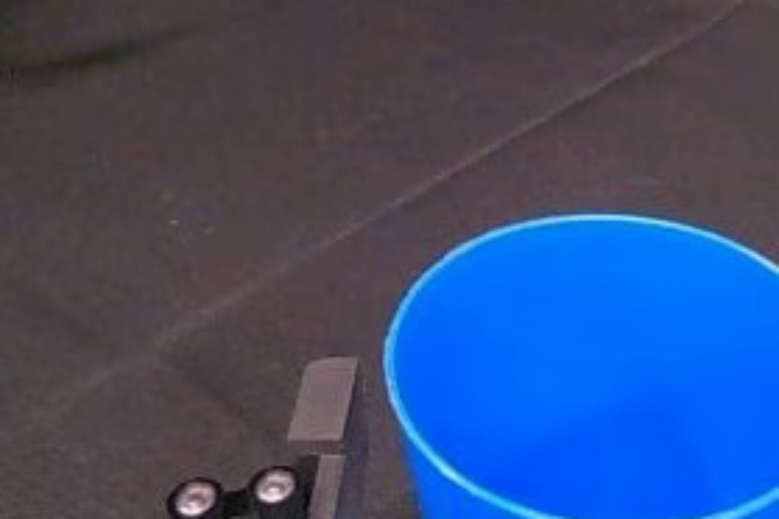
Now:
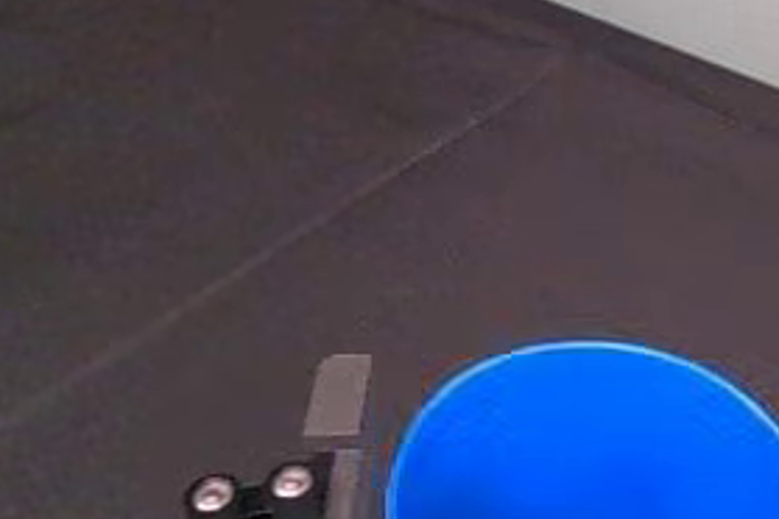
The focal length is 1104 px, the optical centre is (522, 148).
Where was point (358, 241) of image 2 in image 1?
[586, 137]
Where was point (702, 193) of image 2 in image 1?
out of view
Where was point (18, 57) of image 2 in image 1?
out of view
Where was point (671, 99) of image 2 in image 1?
out of view
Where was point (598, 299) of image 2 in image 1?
out of view
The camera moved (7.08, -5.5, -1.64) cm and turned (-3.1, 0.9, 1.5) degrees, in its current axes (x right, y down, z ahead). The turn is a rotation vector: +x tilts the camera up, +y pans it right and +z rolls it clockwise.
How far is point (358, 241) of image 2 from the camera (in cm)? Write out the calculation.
Same point in image 1: (586, 137)
Lens distortion: small
With the camera's turn undone = (586, 137) rotated by (3.1, -0.9, -1.5) degrees = (568, 76)
Parallax in x = 568 - 358 = 210 px
Pixels from centre = 568 - 522 = 46 px
Depth = (focal length · move right - pixels from centre · move ahead) / parallax = (1104 · 7.08 - 46 · (-1.64)) / 210 = (7816.32 - (-75.44)) / 210 = 7891.76 / 210 = 37.6 cm
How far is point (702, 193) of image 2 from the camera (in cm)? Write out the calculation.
Same point in image 1: out of view, so can't triangulate
Depth ≈ 40.1 cm
